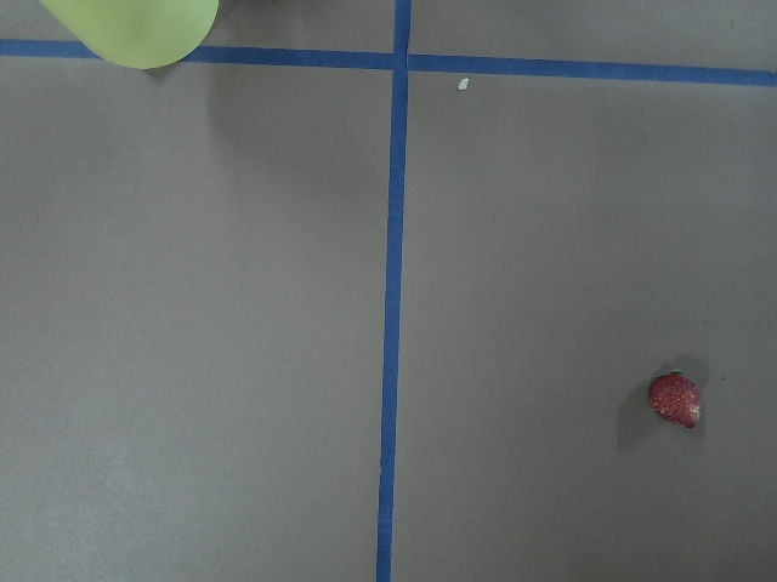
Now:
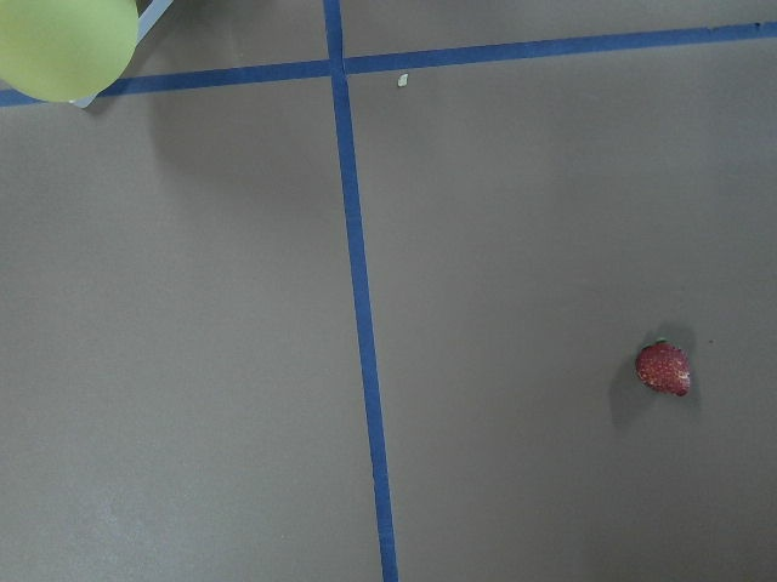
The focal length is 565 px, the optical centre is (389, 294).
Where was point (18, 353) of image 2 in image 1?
[53, 302]
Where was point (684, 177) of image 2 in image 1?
[723, 216]
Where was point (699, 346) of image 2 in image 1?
[712, 381]
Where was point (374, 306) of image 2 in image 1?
[404, 301]
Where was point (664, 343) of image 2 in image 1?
[680, 375]
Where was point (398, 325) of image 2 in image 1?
[425, 323]
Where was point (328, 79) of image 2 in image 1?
[389, 72]
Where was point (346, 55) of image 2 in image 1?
[411, 51]
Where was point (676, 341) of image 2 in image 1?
[691, 374]
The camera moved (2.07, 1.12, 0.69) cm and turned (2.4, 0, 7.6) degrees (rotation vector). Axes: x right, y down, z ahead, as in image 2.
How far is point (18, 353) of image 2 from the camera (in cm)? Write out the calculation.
Same point in image 1: (53, 302)
Lens distortion: small
With the camera's turn undone = (53, 302) rotated by (-2.4, 0, -7.6) degrees = (58, 370)
Disparity in x = 58 − 18 = 40 px
Pixels from centre = 58 − 389 = -331 px
Depth = (focal length × move right − pixels from centre × move ahead) / disparity = (565 × 2.07 − (-331) × 0.69) / 40 = (1169.55 − (-228.39)) / 40 = 1397.94 / 40 = 34.9 cm
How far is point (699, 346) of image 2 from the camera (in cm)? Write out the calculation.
Same point in image 1: (712, 381)
Lens distortion: small
With the camera's turn undone = (712, 381) rotated by (-2.4, 0, -7.6) degrees = (724, 361)
Disparity in x = 724 − 699 = 25 px
Pixels from centre = 724 − 389 = 335 px
Depth = (focal length × move right − pixels from centre × move ahead) / disparity = (565 × 2.07 − 335 × 0.69) / 25 = (1169.55 − 231.15) / 25 = 938.4 / 25 = 37.5 cm
